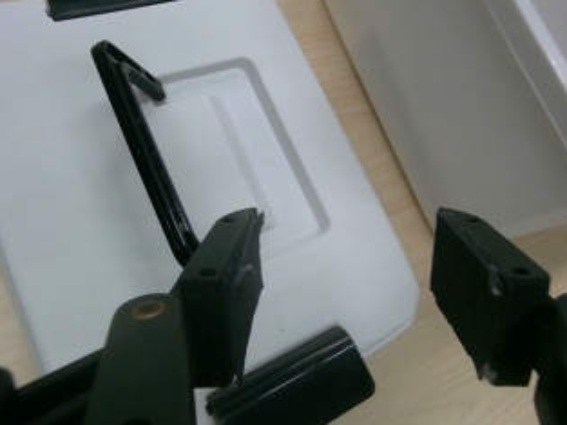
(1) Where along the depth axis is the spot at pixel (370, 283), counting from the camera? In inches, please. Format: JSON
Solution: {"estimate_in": 7.8}
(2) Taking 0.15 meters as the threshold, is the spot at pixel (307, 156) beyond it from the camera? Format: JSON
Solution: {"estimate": true}
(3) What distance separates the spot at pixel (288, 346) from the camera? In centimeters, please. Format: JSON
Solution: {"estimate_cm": 18.2}
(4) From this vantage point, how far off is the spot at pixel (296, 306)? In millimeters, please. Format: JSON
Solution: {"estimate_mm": 188}
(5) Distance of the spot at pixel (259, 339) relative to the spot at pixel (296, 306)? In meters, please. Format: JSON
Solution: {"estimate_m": 0.022}
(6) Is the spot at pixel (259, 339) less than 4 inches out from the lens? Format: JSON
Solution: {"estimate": false}
